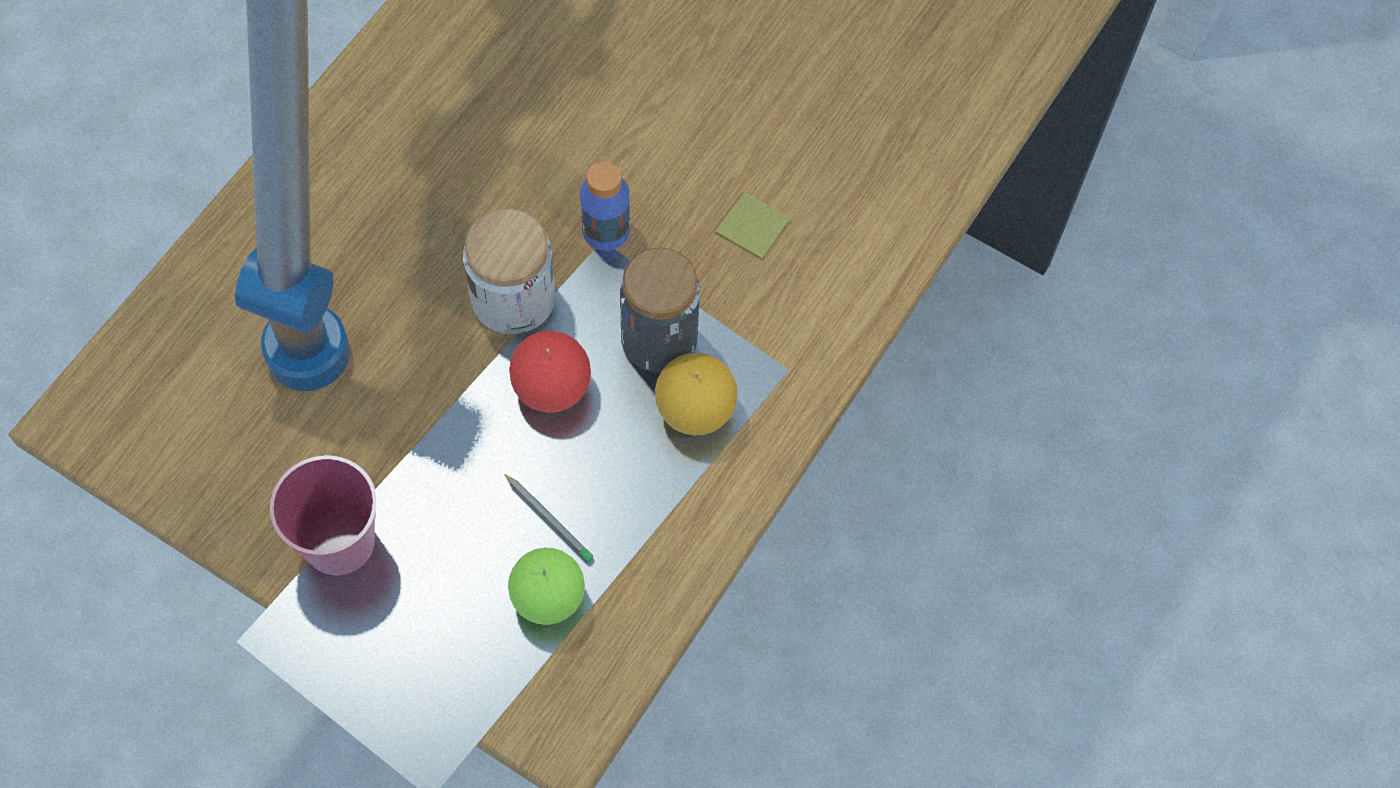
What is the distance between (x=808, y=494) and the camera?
8.288 ft

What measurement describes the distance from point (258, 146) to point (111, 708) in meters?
1.166

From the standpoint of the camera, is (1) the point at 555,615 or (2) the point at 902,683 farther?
(2) the point at 902,683

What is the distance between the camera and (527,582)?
5.124 ft

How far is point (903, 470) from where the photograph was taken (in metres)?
2.544

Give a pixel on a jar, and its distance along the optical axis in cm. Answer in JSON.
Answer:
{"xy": [659, 308], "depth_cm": 160.0}

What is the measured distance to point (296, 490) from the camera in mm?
1584

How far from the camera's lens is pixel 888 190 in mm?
1792

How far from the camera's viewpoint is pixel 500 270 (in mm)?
1628

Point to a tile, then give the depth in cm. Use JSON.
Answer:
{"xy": [753, 225], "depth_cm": 176.7}

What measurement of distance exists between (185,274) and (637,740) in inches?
36.59

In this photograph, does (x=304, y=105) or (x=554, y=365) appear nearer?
(x=304, y=105)

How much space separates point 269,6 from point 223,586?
1258 millimetres

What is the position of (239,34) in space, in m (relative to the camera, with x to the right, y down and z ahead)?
(-0.678, -0.529, 2.806)

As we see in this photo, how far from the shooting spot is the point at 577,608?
5.290ft

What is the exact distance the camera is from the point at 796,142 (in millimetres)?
1811

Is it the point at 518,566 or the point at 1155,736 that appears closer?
the point at 518,566

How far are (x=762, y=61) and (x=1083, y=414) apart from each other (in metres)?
0.936

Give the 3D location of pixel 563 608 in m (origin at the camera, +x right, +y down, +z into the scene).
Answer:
(-0.112, 0.176, 1.567)
